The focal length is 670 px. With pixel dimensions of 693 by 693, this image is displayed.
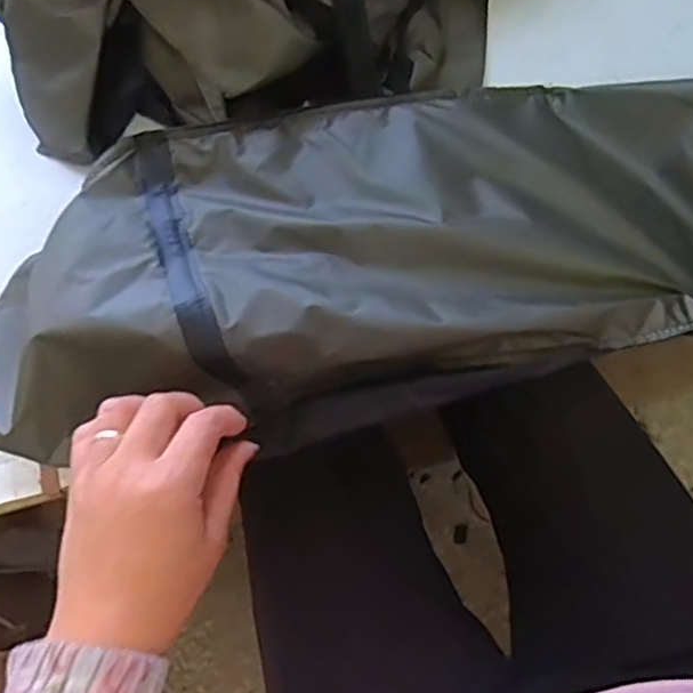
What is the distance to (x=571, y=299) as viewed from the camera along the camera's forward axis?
396mm

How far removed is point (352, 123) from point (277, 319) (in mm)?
149

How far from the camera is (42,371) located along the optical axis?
0.380m

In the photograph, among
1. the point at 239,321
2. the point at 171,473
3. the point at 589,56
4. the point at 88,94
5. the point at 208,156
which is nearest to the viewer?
the point at 171,473

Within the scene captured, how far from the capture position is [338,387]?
0.426 metres

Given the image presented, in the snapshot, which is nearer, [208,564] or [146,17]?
[208,564]

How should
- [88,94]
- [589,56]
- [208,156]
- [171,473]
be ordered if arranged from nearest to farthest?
1. [171,473]
2. [208,156]
3. [88,94]
4. [589,56]

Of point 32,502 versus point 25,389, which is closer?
point 25,389

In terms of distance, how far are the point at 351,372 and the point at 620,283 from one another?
0.569 ft

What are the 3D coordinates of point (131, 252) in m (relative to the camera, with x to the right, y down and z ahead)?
(-0.125, -0.055, 0.396)

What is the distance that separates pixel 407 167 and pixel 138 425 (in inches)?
8.89

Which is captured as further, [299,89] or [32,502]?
[299,89]

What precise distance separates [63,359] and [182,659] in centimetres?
88.7

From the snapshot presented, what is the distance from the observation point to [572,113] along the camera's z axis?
473mm

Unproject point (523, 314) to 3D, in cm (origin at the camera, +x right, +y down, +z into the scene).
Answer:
(10.6, -1.9, 39.2)

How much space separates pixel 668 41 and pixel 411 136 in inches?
10.51

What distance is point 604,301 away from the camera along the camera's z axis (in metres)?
0.395

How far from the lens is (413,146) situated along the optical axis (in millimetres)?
432

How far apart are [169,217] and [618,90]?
329 millimetres

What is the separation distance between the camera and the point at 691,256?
43.5cm

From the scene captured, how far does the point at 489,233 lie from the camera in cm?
40.9

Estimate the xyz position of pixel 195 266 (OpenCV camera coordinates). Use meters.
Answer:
(-0.088, -0.047, 0.396)

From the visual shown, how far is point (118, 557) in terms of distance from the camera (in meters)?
0.319
